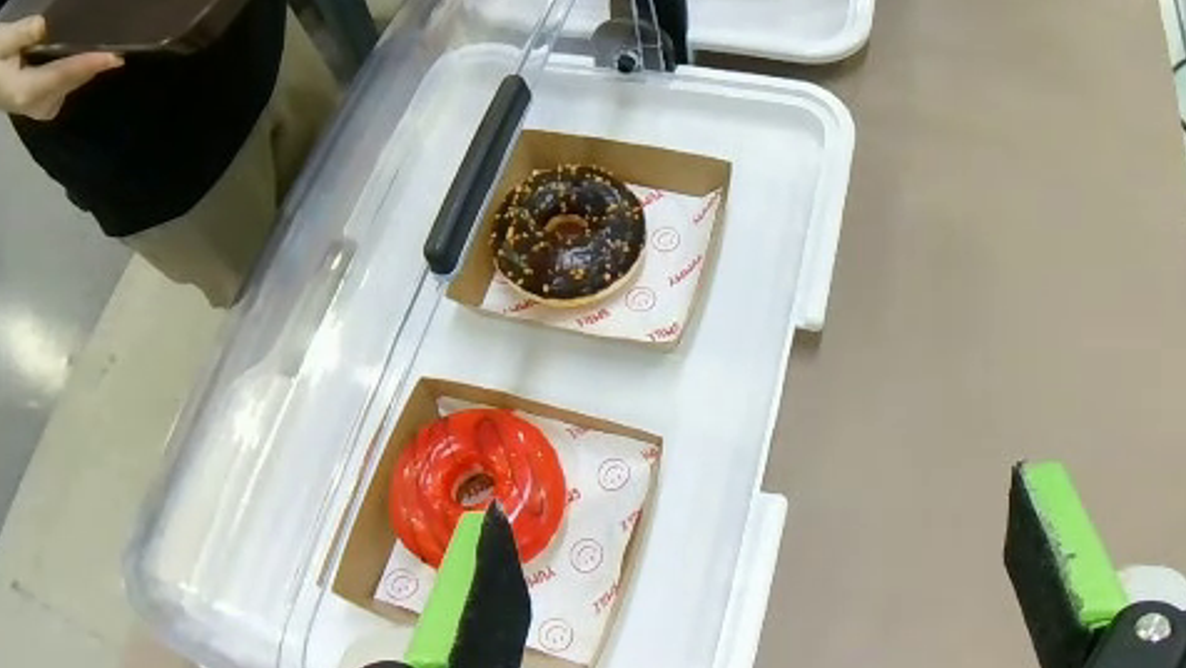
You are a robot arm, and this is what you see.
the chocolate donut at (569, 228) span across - 9.1 cm
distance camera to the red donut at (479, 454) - 45.2 cm
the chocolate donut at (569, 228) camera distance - 53.5 cm
